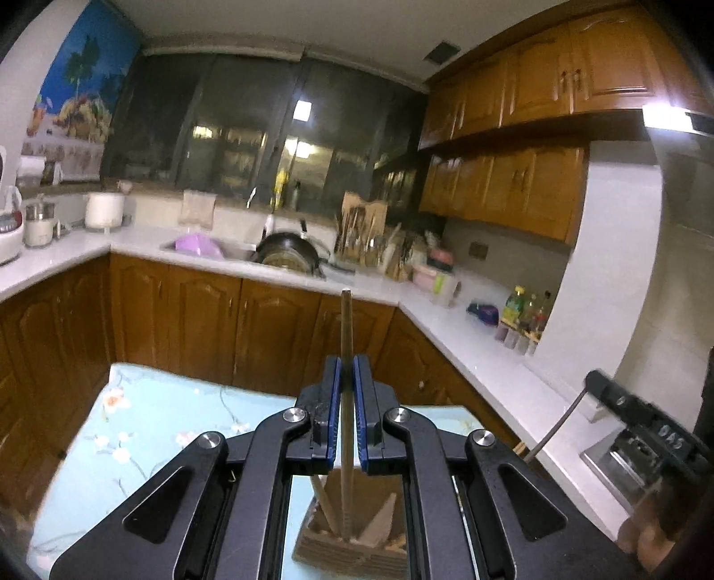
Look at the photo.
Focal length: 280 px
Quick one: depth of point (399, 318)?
122.2cm
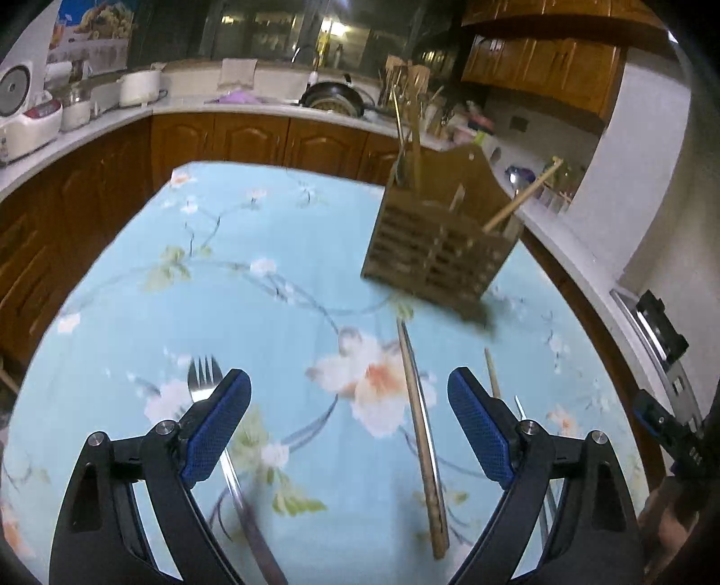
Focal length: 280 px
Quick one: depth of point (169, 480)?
4.7cm
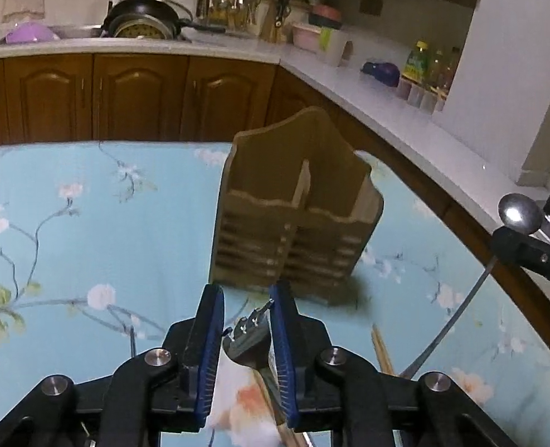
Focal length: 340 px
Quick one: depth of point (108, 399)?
6.5cm
